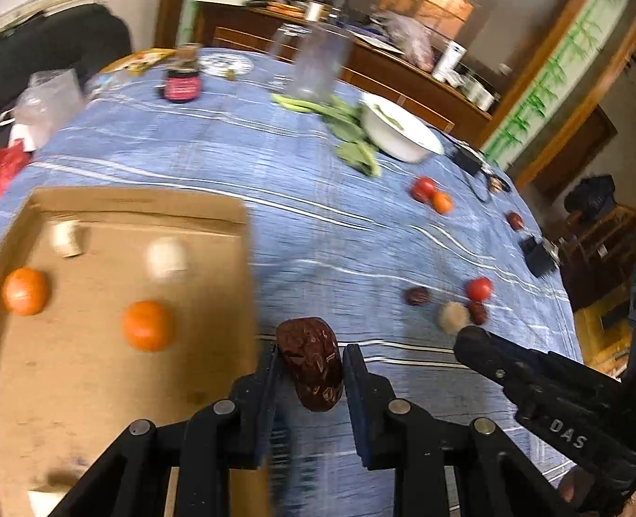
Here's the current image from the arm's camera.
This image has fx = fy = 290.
1. Estimate how far from the lens the wrinkled red date seen at <313, 364> is.
10.9 centimetres
2. Guess how far the cardboard box seen at <95, 383> is from the lens.
12.6 centimetres
3. How distant is the wrinkled red date seen at <313, 364> from the cardboard box seen at <95, 383>?
14.4 centimetres
4. How far back from the lens is the spot at <283, 243>?
25.1 centimetres
5. Give the depth of the spot at <288, 278> relative to the camera.
22.1 centimetres
6. What is the distance between the camera and the spot at <358, 367>?
9.7 centimetres
